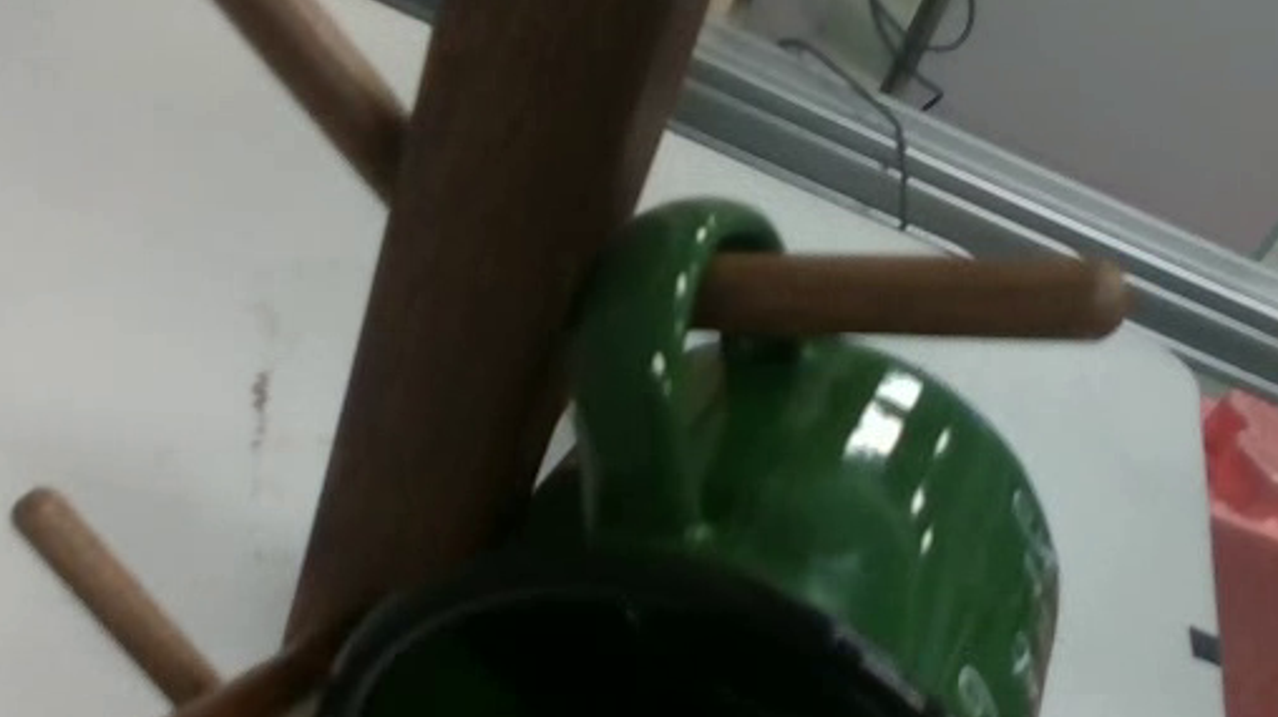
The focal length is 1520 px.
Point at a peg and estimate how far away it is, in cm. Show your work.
Position in the image: (919, 290)
Edges: (705, 295), (1130, 299)
Apparent span = sqrt((1130 - 705)^2 + (299 - 295)^2) = 425 px
Physical span ≈ 4.8 cm
Depth = focal length * physical span / apparent span = 1520 * 4.8 / 425 = 17.2 cm
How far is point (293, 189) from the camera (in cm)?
63.4
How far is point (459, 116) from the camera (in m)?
0.167
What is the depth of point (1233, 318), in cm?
104.1
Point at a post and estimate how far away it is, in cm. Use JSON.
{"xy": [532, 189], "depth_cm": 17.0}
